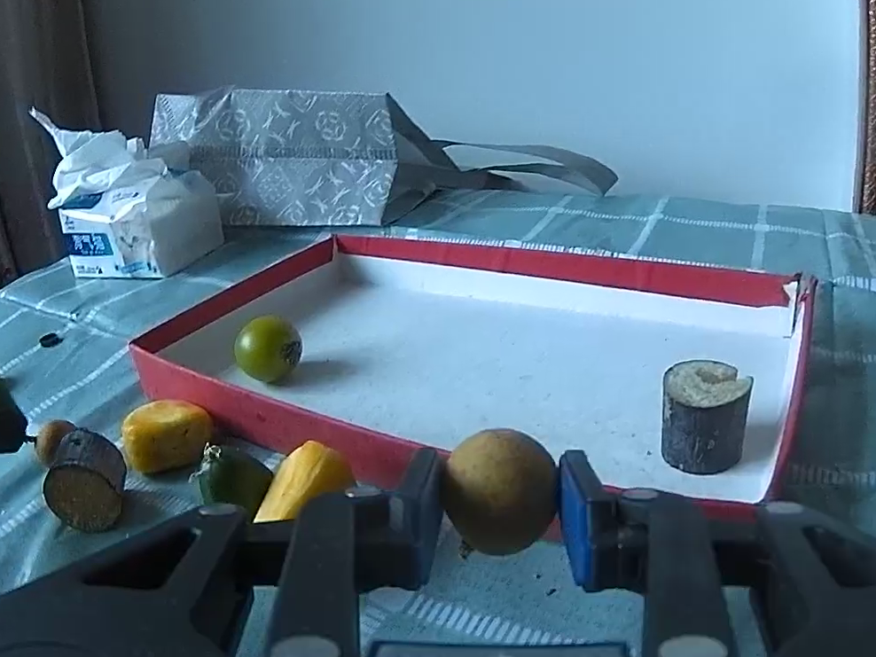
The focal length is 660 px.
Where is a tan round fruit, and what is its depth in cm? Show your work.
Position in the image: (500, 476)
Edge pixels: (498, 429), (498, 554)
Apparent size = 554 − 429 = 125 px
Physical size ≈ 2.5 cm
Depth = focal length × physical size / apparent size = 660 × 2.5 / 125 = 13.2 cm
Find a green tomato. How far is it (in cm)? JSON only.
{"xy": [268, 344], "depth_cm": 31.7}
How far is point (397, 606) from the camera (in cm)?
19.9
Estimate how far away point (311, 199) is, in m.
0.56
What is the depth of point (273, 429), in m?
0.27
